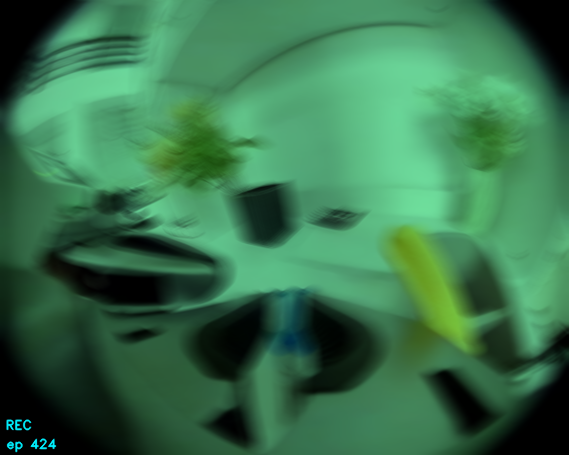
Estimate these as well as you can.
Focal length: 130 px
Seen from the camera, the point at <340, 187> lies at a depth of 12.8 in.
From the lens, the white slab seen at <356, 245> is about 8.0 in away.
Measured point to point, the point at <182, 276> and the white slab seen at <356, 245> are 8.7 in apart.
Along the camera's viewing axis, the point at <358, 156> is 11.0 in out.
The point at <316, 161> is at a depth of 13.3 in.
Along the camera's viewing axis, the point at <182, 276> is 2.4 in out.
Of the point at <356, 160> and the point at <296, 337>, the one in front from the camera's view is the point at <296, 337>.
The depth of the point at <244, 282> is 7.9 in.
